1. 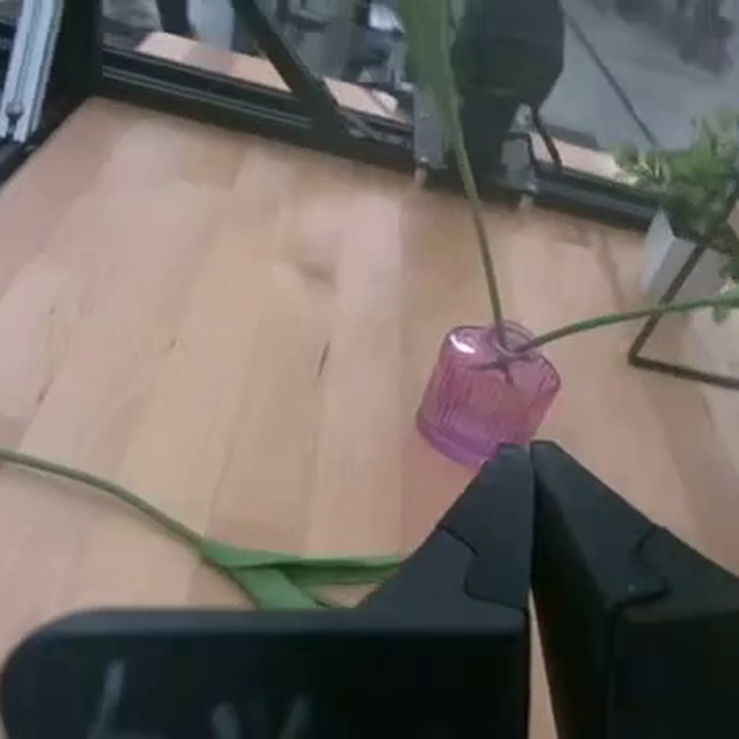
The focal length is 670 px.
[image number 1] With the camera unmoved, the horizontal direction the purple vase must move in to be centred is left.
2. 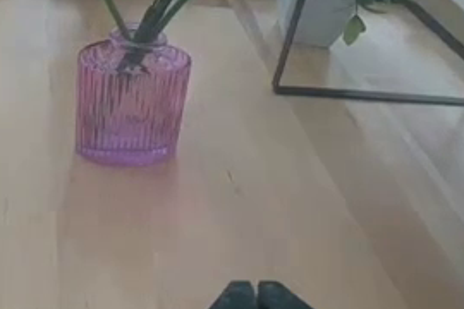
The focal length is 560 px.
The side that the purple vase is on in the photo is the left.
